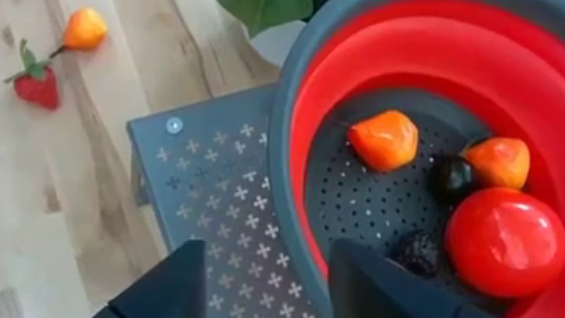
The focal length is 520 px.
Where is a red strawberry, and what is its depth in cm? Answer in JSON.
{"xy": [35, 82], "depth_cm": 38.5}
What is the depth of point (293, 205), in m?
0.18
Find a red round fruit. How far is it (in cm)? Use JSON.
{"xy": [507, 240], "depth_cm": 23.9}
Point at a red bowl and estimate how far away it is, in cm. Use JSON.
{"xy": [447, 46], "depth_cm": 26.4}
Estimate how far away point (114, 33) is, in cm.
43.5
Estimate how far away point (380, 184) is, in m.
0.28
